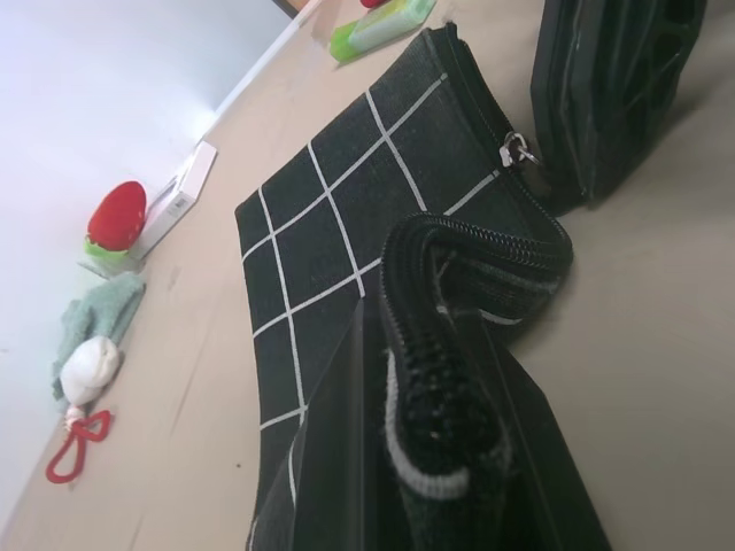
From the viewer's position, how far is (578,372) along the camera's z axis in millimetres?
98

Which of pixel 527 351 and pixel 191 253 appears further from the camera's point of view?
pixel 191 253

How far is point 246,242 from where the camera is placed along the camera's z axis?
199 millimetres

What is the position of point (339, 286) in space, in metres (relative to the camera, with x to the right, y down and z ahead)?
(-0.009, 0.003, 0.154)

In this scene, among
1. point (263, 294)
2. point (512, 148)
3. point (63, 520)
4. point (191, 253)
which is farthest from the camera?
point (191, 253)

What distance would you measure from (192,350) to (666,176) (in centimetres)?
28.4

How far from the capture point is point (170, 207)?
562 mm

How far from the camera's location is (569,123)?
0.105 meters

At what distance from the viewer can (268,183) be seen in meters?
0.198

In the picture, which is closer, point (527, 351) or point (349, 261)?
point (527, 351)

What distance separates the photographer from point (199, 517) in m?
0.193

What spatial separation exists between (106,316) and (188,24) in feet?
2.156

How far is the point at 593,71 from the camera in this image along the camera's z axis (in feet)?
0.313

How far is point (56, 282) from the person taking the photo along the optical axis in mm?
587

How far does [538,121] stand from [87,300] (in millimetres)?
511

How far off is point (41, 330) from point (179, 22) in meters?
0.628

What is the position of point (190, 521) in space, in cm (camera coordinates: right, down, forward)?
(-7.7, 10.6, 19.7)

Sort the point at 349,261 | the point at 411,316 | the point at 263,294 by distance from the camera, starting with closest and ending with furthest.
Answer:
the point at 411,316 < the point at 349,261 < the point at 263,294

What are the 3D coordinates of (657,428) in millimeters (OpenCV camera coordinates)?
(53, 27, 82)

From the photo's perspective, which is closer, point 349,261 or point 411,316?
point 411,316

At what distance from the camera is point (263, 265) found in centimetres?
18.5

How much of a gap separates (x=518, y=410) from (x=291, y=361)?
0.346 ft
